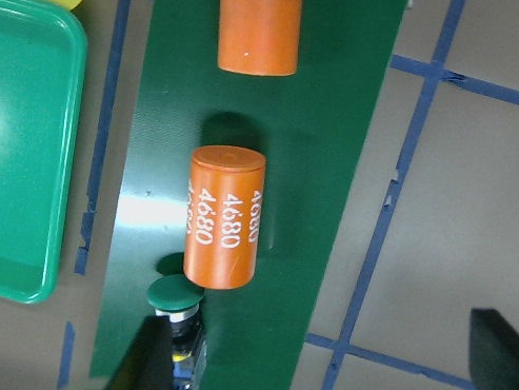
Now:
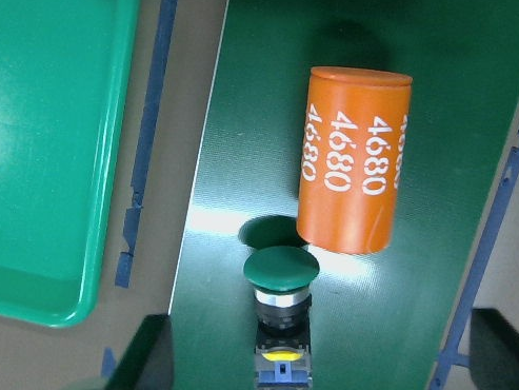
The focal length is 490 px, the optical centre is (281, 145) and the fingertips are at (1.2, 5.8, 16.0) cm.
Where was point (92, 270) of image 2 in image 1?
[52, 261]
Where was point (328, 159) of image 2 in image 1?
[197, 221]
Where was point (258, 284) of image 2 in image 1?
[155, 305]
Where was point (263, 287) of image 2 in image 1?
[159, 307]
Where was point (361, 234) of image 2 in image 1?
[222, 275]
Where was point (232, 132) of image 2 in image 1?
[143, 179]
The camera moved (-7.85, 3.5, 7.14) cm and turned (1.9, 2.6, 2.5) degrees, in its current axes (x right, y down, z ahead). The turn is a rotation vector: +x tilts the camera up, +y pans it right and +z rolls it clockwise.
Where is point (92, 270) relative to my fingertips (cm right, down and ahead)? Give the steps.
Same point in image 1: (52, 261)
Lens distortion: small
With the camera's turn undone = (52, 261) rotated by (-1.9, -2.6, -2.5) degrees = (28, 292)
Disparity in x = 28 - 92 = -64 px
Pixels from centre = 28 - 281 = -253 px
Depth = (focal length × move right - pixels from centre × move ahead) / disparity = (490 × (-7.85) - (-253) × 7.14) / (-64) = (-3846.5 - (-1806.42)) / (-64) = -2040.08 / (-64) = 31.9 cm
Right of the camera = (x - centre x) × depth / focal length = (92 - 281) × 31.9 / 490 = -12.3 cm
Down from the camera = (y - centre y) × depth / focal length = (270 - 145) × 31.9 / 490 = 8.1 cm
Offset = (right, down, depth) - fingertips = (-12.3, 8.1, 31.9) - (1.2, 5.8, 16.0) = (-13.5, 2.3, 15.9) cm
Would the fingertips close on that exact spot? no
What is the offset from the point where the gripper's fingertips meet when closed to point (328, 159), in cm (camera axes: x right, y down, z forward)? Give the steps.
Same point in image 1: (197, 221)
Lens distortion: small
With the camera's turn undone = (197, 221) rotated by (-1.9, -2.6, -2.5) degrees = (177, 243)
Disparity in x = 177 - 328 = -151 px
Pixels from centre = 177 - 281 = -104 px
Depth = (focal length × move right - pixels from centre × move ahead) / disparity = (490 × (-7.85) - (-104) × 7.14) / (-151) = (-3846.5 - (-742.56)) / (-151) = -3103.94 / (-151) = 20.6 cm
Right of the camera = (x - centre x) × depth / focal length = (328 - 281) × 20.6 / 490 = 2.0 cm
Down from the camera = (y - centre y) × depth / focal length = (159 - 145) × 20.6 / 490 = 0.6 cm
Offset = (right, down, depth) - fingertips = (2.0, 0.6, 20.6) - (1.2, 5.8, 16.0) = (0.8, -5.2, 4.6) cm
Would the fingertips close on that exact spot? no
